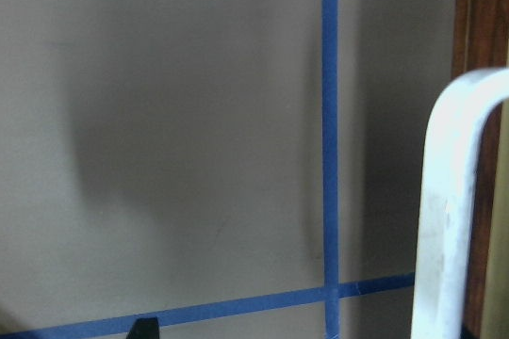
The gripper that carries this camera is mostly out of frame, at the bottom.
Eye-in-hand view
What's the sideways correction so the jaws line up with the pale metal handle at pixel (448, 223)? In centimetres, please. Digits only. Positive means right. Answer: 4.7
